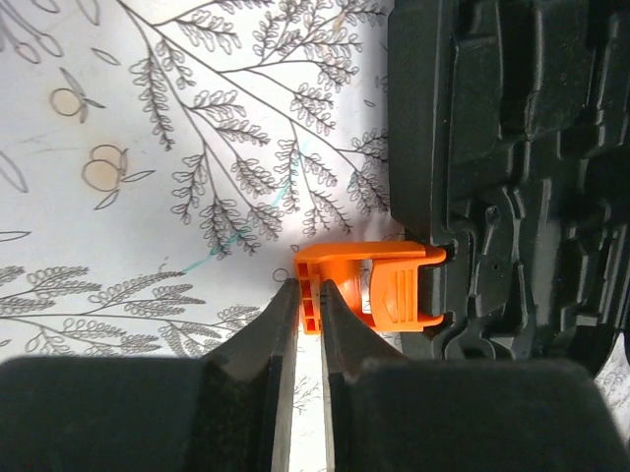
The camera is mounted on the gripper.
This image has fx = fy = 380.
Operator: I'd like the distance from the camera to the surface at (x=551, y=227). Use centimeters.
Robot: Close to 15.5 centimeters.
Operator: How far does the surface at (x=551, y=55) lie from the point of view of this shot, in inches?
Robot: About 4.6 inches.
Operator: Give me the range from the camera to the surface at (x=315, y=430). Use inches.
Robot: Depth: 7.3 inches.
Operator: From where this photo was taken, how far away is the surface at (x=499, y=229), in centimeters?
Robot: The depth is 13.9 centimeters.
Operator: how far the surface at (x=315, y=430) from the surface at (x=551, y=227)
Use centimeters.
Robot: Estimated: 14.1 centimeters.
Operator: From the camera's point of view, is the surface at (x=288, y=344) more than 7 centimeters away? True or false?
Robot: true
